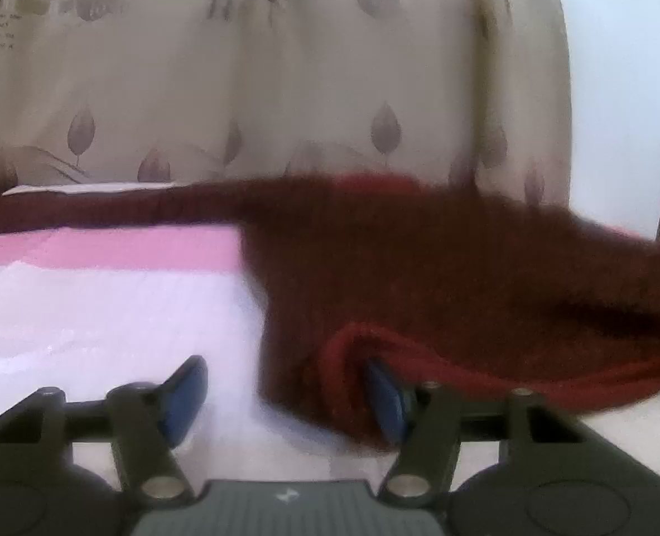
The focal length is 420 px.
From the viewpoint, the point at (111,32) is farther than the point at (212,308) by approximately 27.2 cm.
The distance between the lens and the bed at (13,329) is 19.5 cm.
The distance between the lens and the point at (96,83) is 55.8 cm.
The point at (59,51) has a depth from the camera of 51.2 cm.
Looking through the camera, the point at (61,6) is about 47.9 cm away.
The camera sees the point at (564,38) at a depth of 63.4 cm.
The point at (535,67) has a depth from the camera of 64.8 cm.
